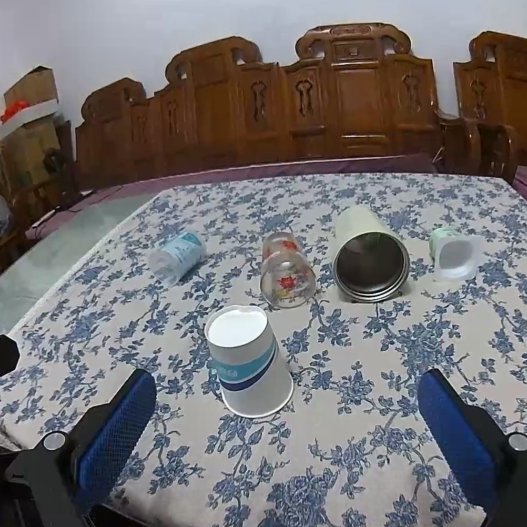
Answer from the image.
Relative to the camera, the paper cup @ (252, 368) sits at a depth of 24.8 cm.
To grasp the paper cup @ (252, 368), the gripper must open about 5.5 cm.
